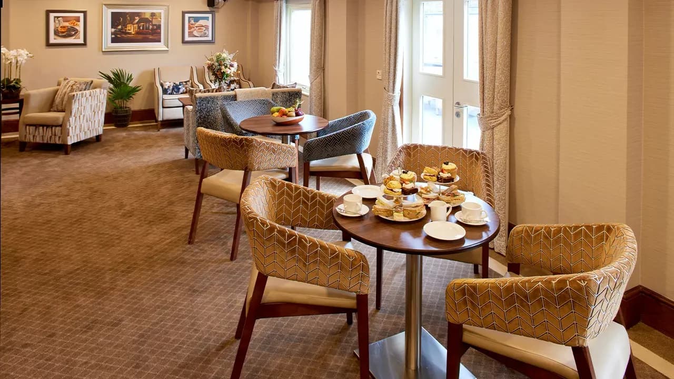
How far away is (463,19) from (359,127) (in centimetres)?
127

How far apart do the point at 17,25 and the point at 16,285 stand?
6.70 meters

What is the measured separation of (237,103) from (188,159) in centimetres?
173

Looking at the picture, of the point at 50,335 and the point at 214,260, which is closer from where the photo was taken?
the point at 50,335

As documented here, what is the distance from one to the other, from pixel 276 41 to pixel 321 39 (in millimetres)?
2279

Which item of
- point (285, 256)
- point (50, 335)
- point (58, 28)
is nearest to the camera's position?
point (285, 256)

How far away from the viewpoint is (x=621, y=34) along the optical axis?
3.10 meters

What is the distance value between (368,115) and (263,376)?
9.39ft

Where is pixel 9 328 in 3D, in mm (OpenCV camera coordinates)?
(-1888, 800, 3281)

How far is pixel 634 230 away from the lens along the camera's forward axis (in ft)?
10.7

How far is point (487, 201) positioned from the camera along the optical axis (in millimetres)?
3307

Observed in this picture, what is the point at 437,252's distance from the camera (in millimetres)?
2316

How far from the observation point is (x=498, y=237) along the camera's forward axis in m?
4.32

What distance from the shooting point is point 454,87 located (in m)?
5.06

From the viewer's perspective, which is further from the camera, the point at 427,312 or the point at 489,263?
the point at 489,263

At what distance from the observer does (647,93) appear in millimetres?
3156

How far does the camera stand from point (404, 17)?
18.6 feet

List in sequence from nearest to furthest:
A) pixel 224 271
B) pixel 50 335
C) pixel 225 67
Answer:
pixel 50 335, pixel 224 271, pixel 225 67

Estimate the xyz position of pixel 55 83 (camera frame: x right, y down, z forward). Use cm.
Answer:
(-469, -177, 947)

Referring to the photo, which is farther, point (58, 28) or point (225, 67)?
point (58, 28)

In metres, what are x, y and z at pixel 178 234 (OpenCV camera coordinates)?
(-1.35, 0.38, 4.84)

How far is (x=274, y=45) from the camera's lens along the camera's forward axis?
9.95 metres

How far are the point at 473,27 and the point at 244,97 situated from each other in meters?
2.86
